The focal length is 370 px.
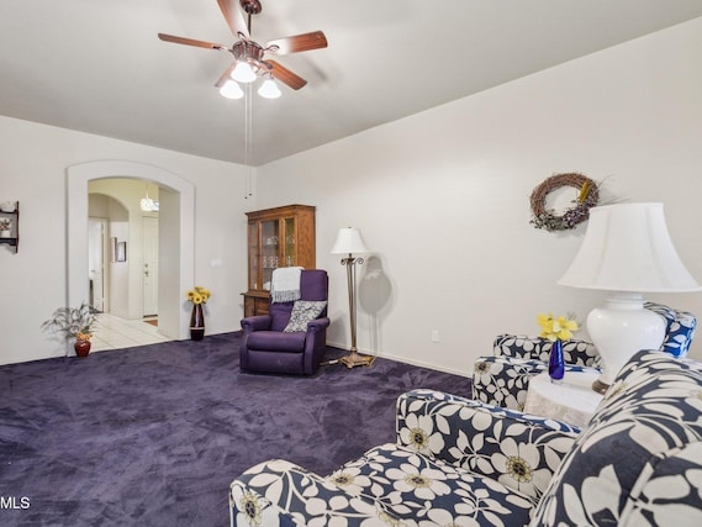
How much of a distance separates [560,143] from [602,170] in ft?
1.24

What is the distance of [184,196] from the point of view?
5.10m

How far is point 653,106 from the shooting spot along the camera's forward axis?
260 centimetres

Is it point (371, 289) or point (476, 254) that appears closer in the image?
point (476, 254)

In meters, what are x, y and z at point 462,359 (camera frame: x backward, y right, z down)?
(-3.53, 1.05, 0.91)

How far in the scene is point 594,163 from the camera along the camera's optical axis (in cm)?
283

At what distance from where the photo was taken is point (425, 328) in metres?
3.82

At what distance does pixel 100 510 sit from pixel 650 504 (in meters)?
2.06

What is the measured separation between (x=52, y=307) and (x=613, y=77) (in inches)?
228

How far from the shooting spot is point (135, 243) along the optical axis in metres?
6.89

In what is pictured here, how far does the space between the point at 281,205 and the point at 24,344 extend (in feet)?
11.4

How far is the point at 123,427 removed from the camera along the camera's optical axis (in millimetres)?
2425

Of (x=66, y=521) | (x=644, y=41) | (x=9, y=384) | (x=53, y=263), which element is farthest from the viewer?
(x=53, y=263)

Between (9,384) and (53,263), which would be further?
(53,263)

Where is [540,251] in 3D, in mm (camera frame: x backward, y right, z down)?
(-3085, 1555, -101)

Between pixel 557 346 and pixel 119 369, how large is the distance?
13.0 feet

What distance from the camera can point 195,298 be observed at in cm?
501

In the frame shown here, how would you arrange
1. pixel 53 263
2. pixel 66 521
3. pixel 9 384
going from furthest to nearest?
pixel 53 263, pixel 9 384, pixel 66 521

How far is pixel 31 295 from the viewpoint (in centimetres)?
391

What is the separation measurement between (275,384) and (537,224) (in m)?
2.63

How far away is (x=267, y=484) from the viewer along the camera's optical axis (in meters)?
0.92

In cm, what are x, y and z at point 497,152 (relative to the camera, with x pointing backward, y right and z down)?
(-332, 130, -99)
